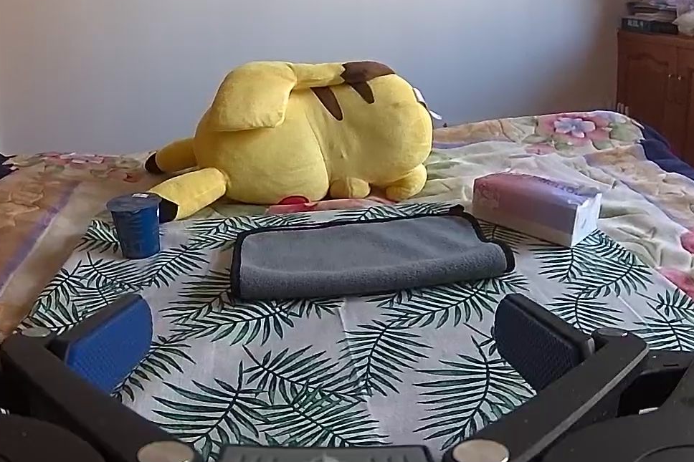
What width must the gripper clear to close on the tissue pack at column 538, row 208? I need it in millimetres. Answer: 76 mm.
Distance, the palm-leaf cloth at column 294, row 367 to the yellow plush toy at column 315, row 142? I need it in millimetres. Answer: 468 mm.
